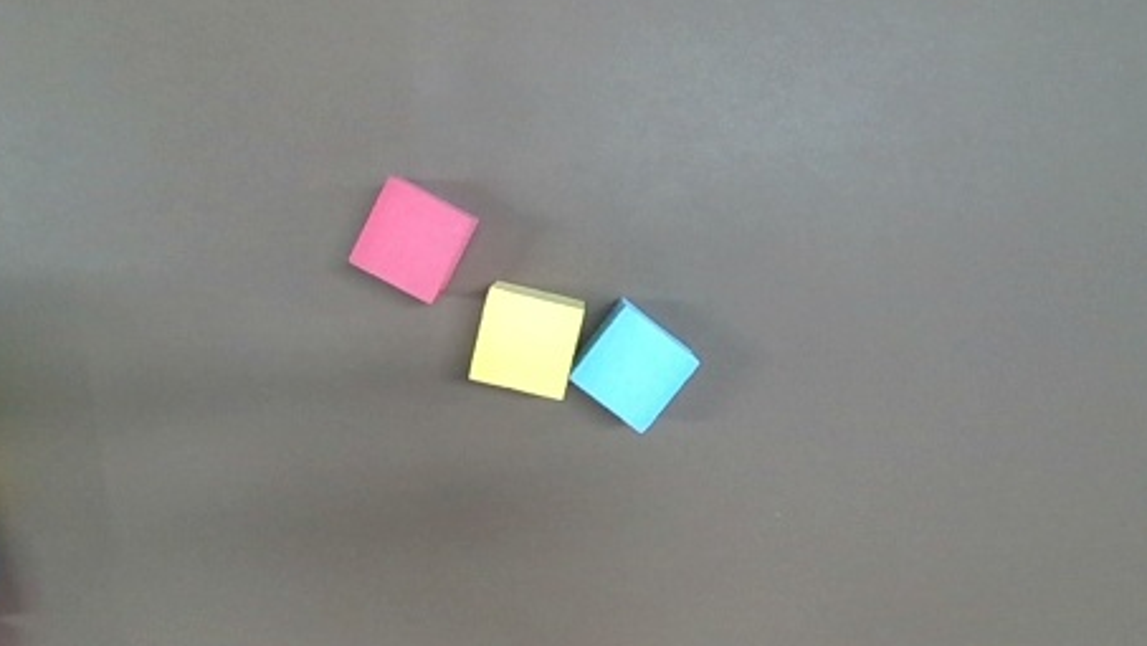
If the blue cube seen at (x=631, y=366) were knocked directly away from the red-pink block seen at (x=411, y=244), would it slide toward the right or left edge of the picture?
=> right
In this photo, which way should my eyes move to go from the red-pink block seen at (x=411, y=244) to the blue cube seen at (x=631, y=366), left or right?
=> right
